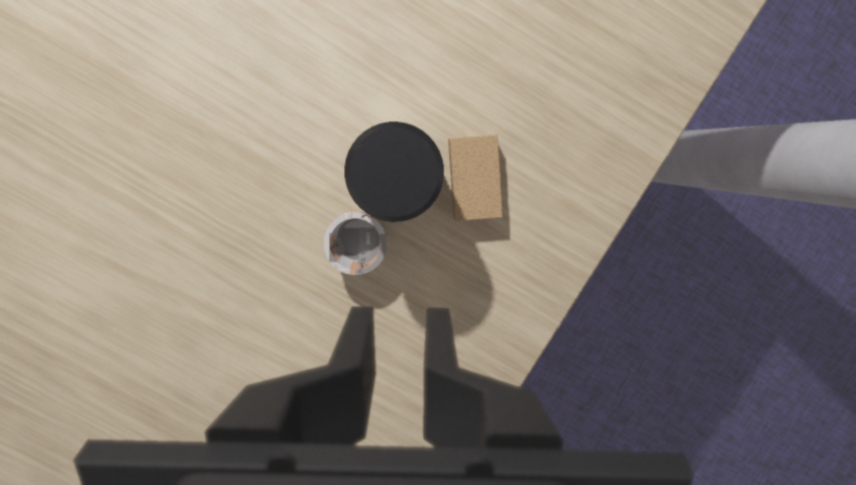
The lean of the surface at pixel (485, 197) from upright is 90 degrees.
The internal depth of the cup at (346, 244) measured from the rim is 3.6 centimeters.
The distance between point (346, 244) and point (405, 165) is 14.5 centimeters.
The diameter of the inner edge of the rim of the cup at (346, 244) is 4.1 centimeters.
